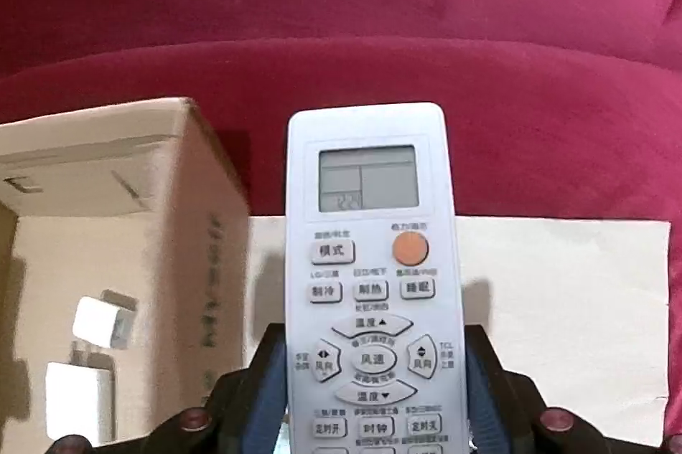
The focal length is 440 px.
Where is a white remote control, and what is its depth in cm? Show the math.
Pixel: (375, 320)
Opposite edges: (286, 337), (463, 329)
Apparent size = √((463 - 286)² + (337 - 329)²) = 177 px
True size ≈ 4.5 cm
Depth = focal length · true size / apparent size = 440 · 4.5 / 177 = 11.2 cm
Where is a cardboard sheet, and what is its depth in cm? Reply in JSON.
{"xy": [570, 298], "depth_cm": 24.6}
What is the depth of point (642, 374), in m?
0.23
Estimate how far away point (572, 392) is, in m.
0.23
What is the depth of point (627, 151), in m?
0.29
